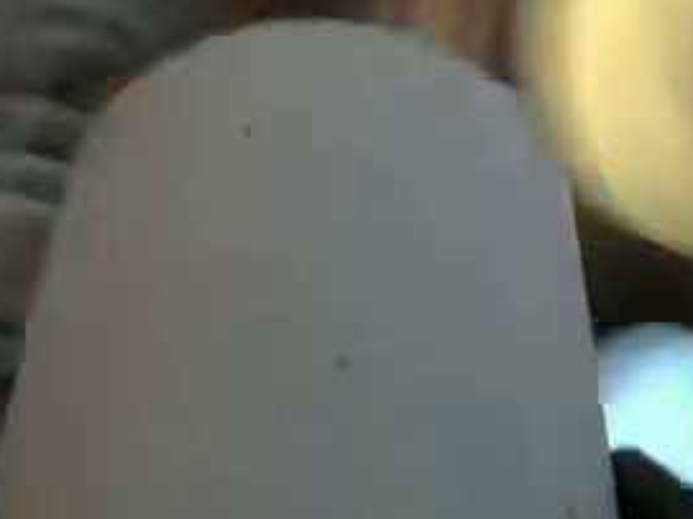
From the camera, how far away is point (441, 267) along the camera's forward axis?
0.271 feet

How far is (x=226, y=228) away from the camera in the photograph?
0.264ft

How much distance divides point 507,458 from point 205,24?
0.960ft

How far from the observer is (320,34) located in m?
0.10

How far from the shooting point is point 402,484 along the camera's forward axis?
0.229ft

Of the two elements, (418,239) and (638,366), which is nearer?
(418,239)

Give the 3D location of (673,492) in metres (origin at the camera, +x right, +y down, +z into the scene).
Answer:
(0.030, 0.022, 0.082)

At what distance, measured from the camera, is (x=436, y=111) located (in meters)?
0.09

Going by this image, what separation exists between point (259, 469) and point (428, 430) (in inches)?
0.59

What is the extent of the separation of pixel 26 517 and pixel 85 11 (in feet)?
0.88

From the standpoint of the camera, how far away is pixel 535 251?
3.69 inches

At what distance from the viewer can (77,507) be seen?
0.232ft

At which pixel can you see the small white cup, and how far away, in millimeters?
(310, 364), 73 millimeters

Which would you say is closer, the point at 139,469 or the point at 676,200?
the point at 139,469

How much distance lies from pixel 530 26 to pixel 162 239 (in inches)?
13.81

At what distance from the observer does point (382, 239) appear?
0.08m

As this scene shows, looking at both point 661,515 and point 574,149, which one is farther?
point 574,149

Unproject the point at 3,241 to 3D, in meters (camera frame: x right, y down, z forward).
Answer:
(-0.126, -0.006, 0.295)
